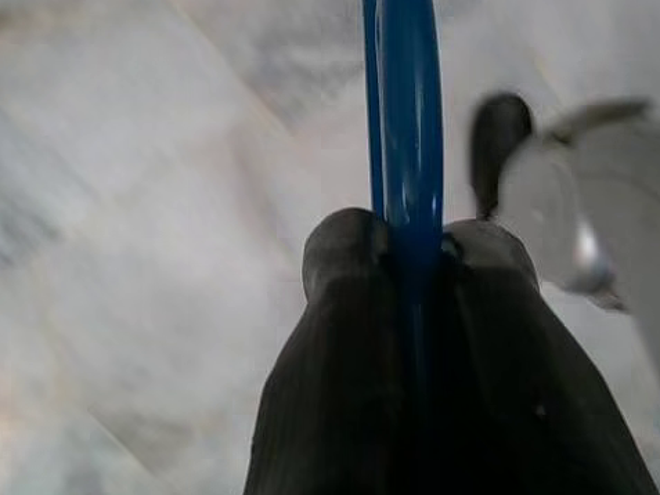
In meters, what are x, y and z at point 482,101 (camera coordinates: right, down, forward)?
(0.161, -0.154, 0.581)

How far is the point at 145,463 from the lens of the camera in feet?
2.545

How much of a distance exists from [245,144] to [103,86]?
6.66 inches

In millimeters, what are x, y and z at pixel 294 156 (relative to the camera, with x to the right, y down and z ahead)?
(-39, -101, 627)

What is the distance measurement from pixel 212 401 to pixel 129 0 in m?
0.478

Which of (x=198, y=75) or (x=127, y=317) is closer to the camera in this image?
(x=198, y=75)

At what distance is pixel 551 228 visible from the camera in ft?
0.970

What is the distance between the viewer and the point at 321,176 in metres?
0.631

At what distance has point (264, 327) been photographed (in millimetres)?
694

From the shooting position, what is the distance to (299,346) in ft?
0.221

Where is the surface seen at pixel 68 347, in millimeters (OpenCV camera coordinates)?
(-326, 125, 741)

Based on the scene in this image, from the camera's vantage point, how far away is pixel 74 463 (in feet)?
2.617

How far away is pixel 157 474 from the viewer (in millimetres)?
778

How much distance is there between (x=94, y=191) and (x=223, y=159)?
0.160 metres

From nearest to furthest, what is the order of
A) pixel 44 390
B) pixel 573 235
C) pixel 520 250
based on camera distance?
pixel 520 250 → pixel 573 235 → pixel 44 390

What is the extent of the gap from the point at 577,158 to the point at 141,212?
53.1 cm

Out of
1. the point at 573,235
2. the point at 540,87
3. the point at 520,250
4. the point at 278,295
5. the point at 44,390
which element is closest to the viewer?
the point at 520,250

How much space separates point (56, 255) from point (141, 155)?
16.9 cm

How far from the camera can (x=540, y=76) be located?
0.565 meters

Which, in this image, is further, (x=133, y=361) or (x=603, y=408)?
(x=133, y=361)

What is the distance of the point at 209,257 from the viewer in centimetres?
67.9

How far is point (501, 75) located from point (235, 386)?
1.582 feet
